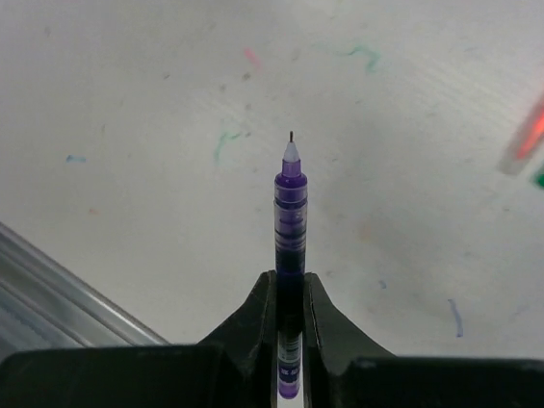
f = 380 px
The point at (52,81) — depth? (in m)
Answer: Along the camera's viewing axis, the point at (52,81) is 0.252 m out.
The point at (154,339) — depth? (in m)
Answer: Along the camera's viewing axis, the point at (154,339) is 0.272 m out.
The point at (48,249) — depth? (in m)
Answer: Along the camera's viewing axis, the point at (48,249) is 0.286 m out.
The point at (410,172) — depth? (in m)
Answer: Along the camera's viewing axis, the point at (410,172) is 0.197 m out.
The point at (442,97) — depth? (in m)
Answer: Along the camera's viewing axis, the point at (442,97) is 0.184 m out.
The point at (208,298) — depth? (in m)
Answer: Along the camera's viewing axis, the point at (208,298) is 0.253 m out.
